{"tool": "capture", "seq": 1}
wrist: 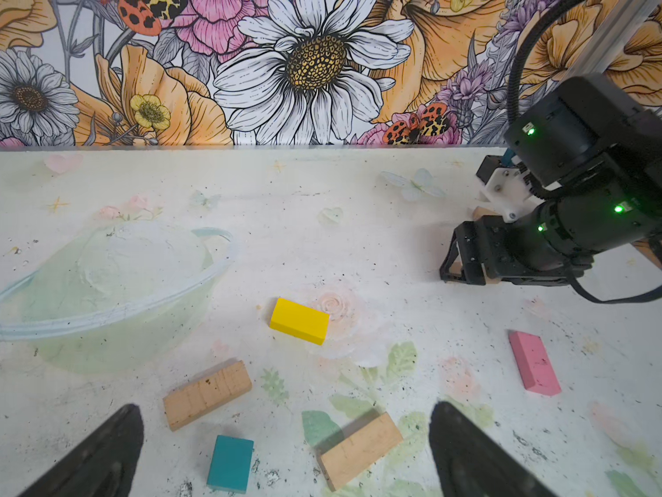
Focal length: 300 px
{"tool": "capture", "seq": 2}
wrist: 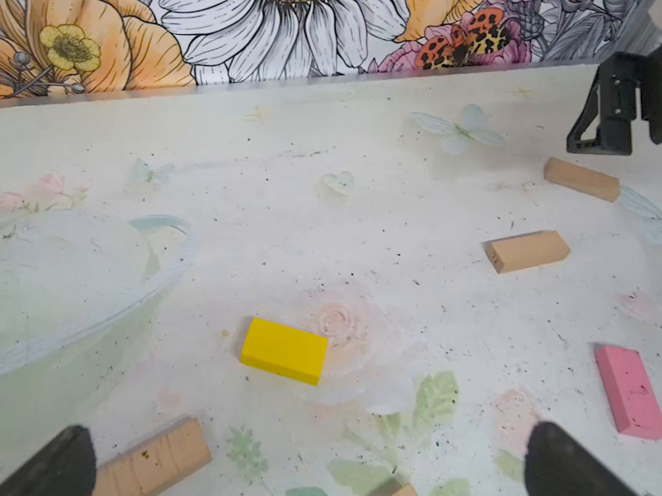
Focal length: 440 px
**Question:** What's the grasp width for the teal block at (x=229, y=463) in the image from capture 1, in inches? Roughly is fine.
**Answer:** 1 in

